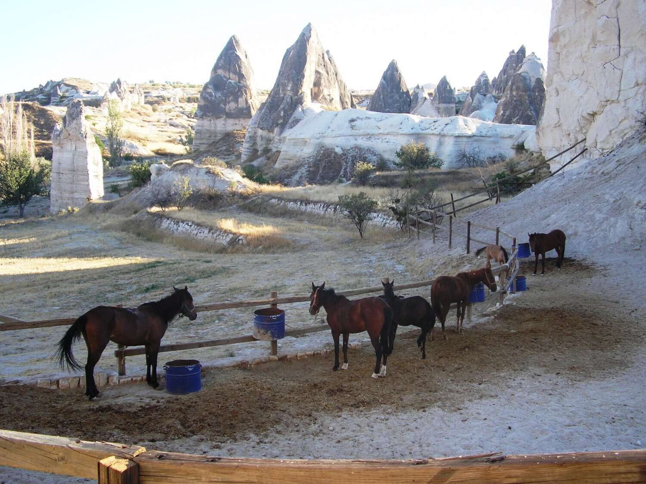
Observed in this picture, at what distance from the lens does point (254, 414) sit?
5832 mm

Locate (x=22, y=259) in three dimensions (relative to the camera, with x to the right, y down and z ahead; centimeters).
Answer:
(-1385, 81, 2392)

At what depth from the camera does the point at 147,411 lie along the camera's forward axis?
5.88 metres

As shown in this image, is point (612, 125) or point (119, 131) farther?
point (119, 131)

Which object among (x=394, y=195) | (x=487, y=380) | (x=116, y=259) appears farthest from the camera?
(x=394, y=195)

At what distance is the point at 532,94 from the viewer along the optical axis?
54.0 metres

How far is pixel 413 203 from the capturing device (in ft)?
76.3

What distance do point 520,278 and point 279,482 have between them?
981 centimetres

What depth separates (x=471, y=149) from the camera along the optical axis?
42656 millimetres

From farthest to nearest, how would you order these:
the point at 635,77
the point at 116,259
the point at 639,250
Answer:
the point at 116,259 → the point at 635,77 → the point at 639,250

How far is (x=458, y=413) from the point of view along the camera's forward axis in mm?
5824

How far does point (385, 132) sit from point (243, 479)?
4656 cm

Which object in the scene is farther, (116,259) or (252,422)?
(116,259)

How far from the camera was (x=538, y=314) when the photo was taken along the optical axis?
950cm

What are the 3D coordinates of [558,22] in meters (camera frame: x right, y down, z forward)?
(9.82, -9.17, 21.69)

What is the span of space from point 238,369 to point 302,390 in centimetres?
123

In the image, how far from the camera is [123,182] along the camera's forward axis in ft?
183

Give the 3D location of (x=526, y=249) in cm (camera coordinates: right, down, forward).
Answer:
(540, 19, 1379)

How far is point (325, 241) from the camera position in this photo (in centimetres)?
2366

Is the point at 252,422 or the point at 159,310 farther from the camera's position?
the point at 159,310

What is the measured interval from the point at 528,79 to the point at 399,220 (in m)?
40.6

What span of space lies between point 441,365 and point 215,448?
11.5 feet

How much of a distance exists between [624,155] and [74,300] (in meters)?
18.1
